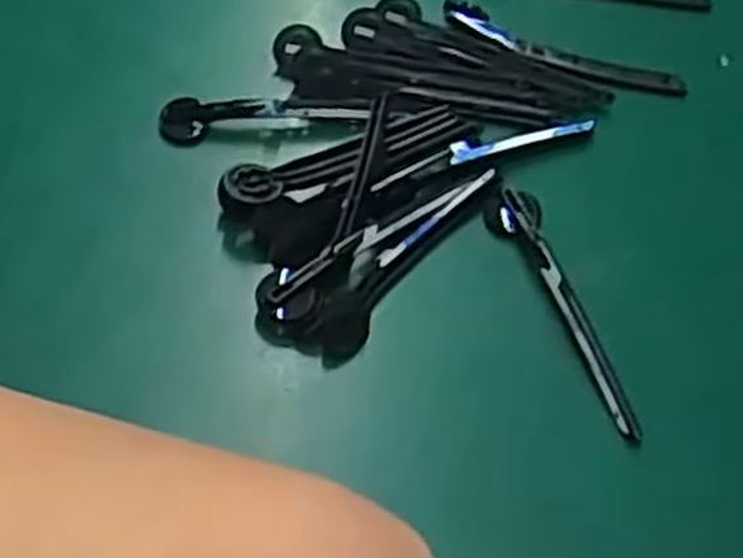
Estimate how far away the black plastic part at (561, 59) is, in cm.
30.9
